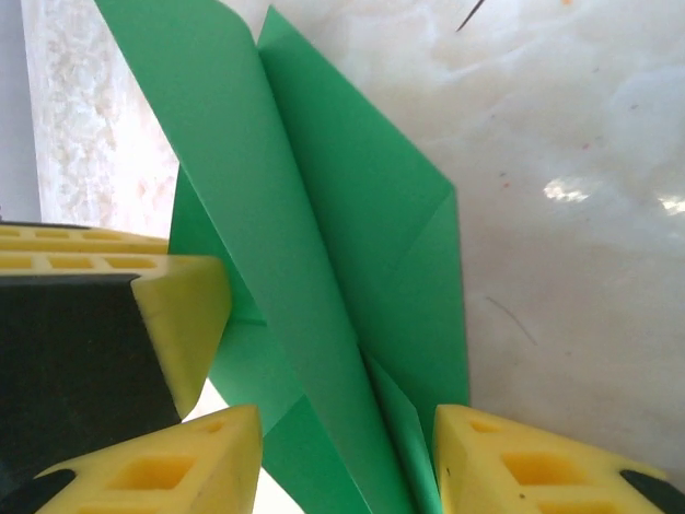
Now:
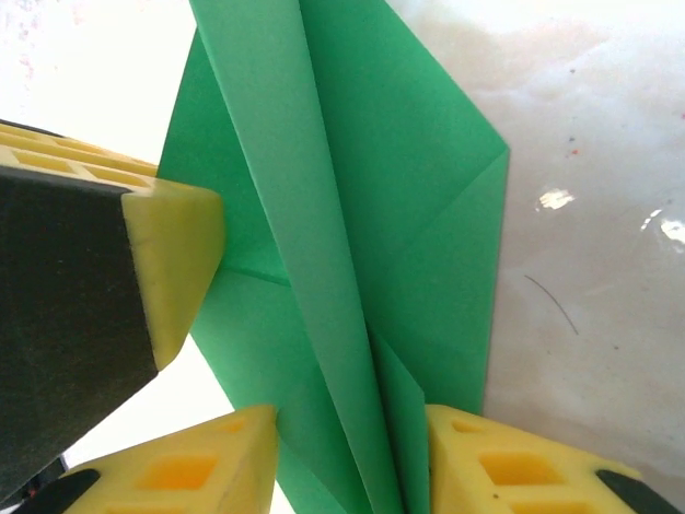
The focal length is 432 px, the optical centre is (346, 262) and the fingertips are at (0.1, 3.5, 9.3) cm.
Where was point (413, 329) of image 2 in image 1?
[403, 354]
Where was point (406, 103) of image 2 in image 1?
[366, 157]
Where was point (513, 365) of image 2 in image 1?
[489, 378]
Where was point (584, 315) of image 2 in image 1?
[539, 328]
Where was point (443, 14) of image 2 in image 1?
[386, 79]
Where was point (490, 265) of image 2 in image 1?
[456, 291]
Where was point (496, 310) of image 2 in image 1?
[467, 330]
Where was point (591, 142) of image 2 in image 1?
[517, 176]
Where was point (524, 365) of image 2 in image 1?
[497, 377]
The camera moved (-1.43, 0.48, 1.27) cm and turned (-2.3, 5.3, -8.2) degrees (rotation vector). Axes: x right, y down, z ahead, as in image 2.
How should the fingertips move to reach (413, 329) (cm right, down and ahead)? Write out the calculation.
In image 1: (403, 354)
Lens distortion: small
Corrected for the turn = (403, 354) rotated by (2.3, -5.3, 8.2) degrees = (350, 340)
Parallax in x = 350 - 413 = -63 px
Pixels from centre = 350 - 346 = 4 px
Depth = (focal length × move right - pixels from centre × move ahead) / parallax = (432 × (-1.43) - 4 × 1.27) / (-63) = (-617.76 - 5.08) / (-63) = -622.84 / (-63) = 9.9 cm
Right of the camera = (x - centre x) × depth / focal length = (413 - 346) × 9.9 / 432 = 1.5 cm
Down from the camera = (y - centre y) × depth / focal length = (329 - 262) × 9.9 / 432 = 1.5 cm
Offset = (right, down, depth) - fingertips = (1.5, 1.5, 9.9) - (0.1, 3.5, 9.3) = (1.4, -2.0, 0.6) cm
Between the fingers? maybe
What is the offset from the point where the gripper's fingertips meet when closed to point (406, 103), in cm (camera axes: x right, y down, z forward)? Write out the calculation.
In image 1: (366, 157)
Lens distortion: small
Corrected for the turn = (366, 157) rotated by (2.3, -5.3, 8.2) degrees = (342, 140)
Parallax in x = 342 - 406 = -64 px
Pixels from centre = 342 - 346 = -4 px
Depth = (focal length × move right - pixels from centre × move ahead) / parallax = (432 × (-1.43) - (-4) × 1.27) / (-64) = (-617.76 - (-5.08)) / (-64) = -612.68 / (-64) = 9.6 cm
Right of the camera = (x - centre x) × depth / focal length = (406 - 346) × 9.6 / 432 = 1.3 cm
Down from the camera = (y - centre y) × depth / focal length = (103 - 262) × 9.6 / 432 = -3.5 cm
Offset = (right, down, depth) - fingertips = (1.3, -3.5, 9.6) - (0.1, 3.5, 9.3) = (1.2, -7.0, 0.3) cm
Between the fingers? no
